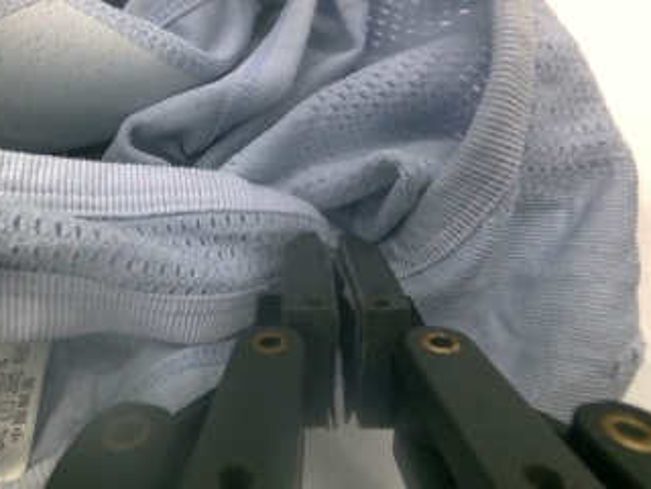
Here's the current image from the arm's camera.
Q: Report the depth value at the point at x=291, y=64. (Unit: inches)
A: 4.9
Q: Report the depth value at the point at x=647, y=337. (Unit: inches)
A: 5.2
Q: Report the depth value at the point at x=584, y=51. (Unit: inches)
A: 7.3
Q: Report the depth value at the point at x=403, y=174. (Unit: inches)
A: 4.1
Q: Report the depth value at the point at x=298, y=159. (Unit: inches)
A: 4.5
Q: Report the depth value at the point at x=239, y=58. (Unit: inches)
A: 5.7
